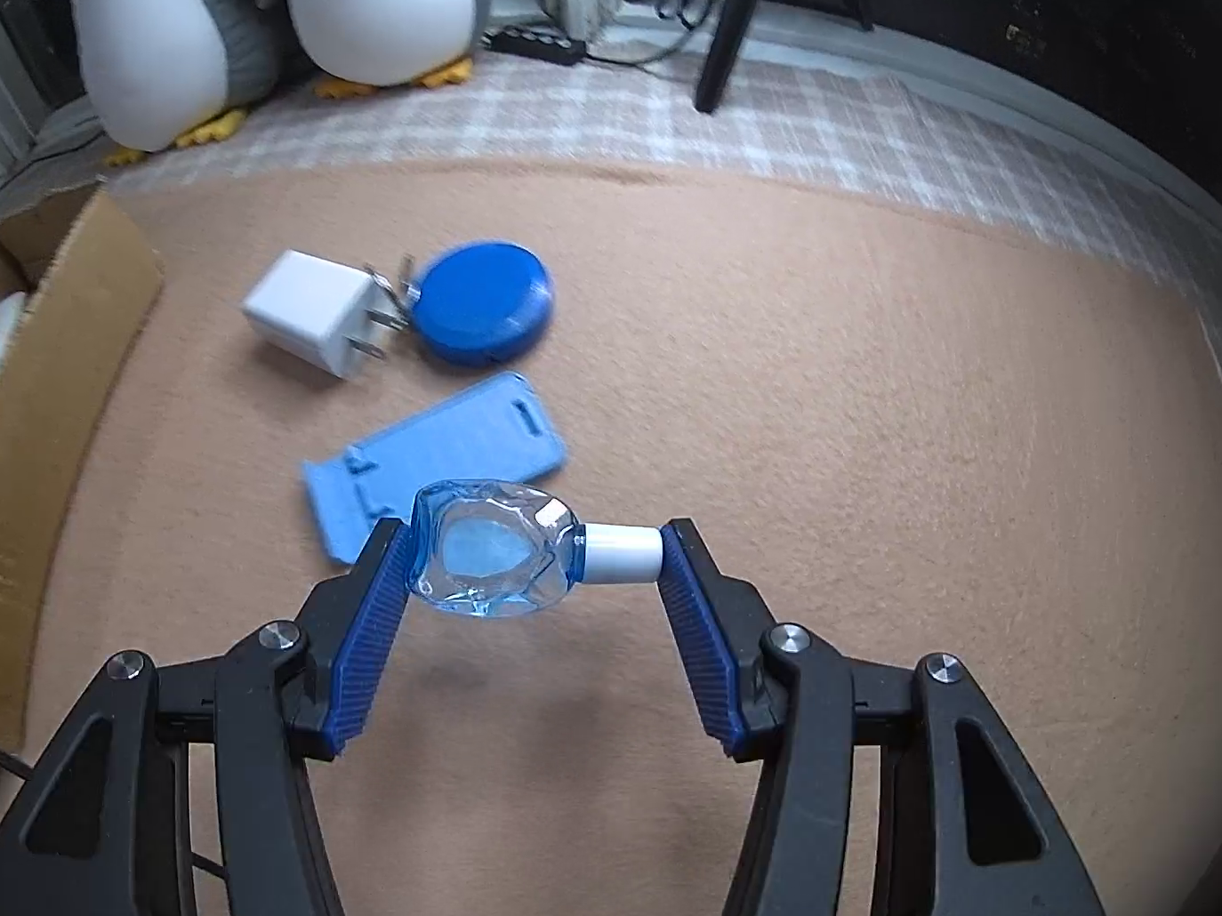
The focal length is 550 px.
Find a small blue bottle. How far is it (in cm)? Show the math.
Location: (497, 547)
Edge pixels: (417, 549), (661, 549)
Size in the image = 661 − 417 = 244 px
True size ≈ 5.2 cm
Depth = focal length × true size / size in the image = 550 × 5.2 / 244 = 11.7 cm
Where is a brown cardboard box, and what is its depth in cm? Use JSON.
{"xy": [77, 250], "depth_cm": 16.7}
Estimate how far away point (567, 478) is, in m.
0.166
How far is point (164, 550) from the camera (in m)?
0.163
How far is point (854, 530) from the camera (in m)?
0.146
